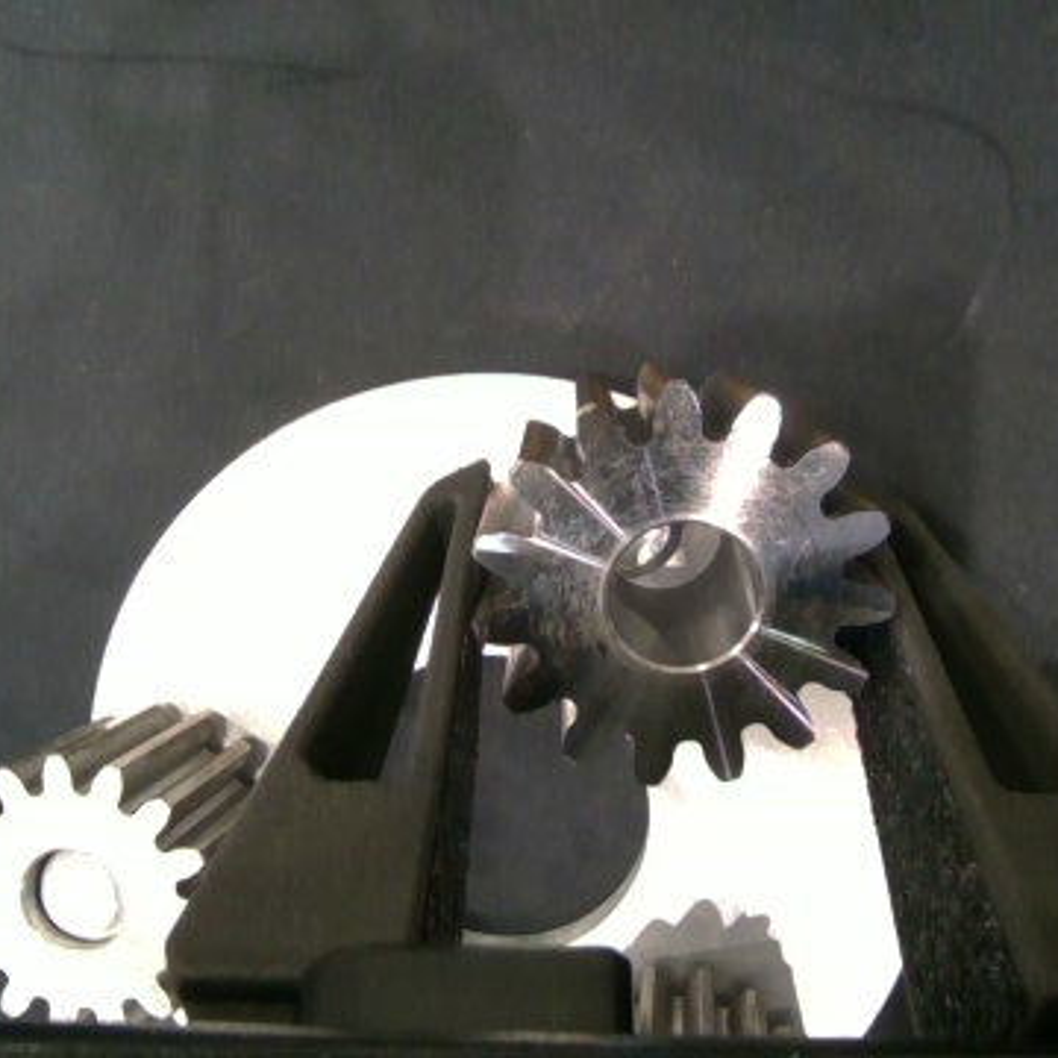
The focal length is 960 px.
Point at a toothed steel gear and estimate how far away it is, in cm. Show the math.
Position in the image: (101, 818)
Opposite edges: (31, 1004), (129, 717)
Span in the image = √((129 − 31)² + (1004 − 717)²) = 303 px
Physical span ≈ 4.2 cm
Depth = focal length × physical span / span in the image = 960 × 4.2 / 303 = 13.3 cm
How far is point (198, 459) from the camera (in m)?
0.158
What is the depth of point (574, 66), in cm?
14.4
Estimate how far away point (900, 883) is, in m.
0.092
